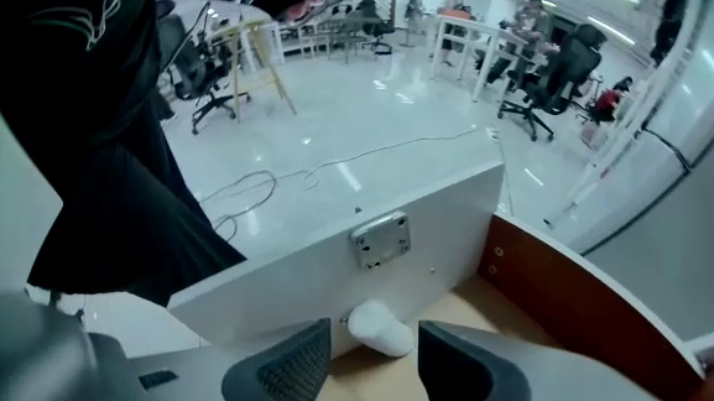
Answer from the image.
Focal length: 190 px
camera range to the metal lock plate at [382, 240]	0.130m
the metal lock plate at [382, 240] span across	0.044m
